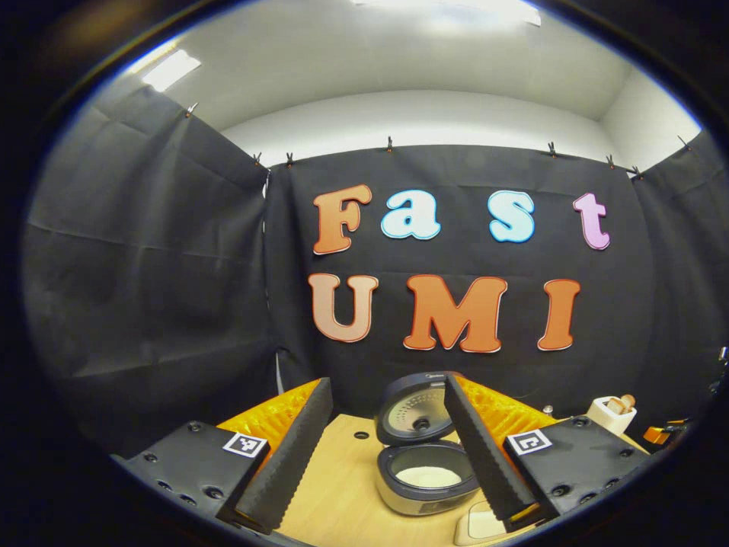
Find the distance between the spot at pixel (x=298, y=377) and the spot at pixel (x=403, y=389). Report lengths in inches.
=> Somewhere around 33.8in.
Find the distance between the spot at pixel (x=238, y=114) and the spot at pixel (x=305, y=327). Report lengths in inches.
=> Somewhere around 81.3in.
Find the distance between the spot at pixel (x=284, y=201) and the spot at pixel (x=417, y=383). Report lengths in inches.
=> Somewhere around 44.2in.
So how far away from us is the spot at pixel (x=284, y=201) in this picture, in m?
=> Roughly 1.163m.
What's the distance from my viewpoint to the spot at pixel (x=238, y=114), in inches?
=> I'd say 57.9in.
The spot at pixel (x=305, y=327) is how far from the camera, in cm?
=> Roughly 111.0cm from the viewpoint.
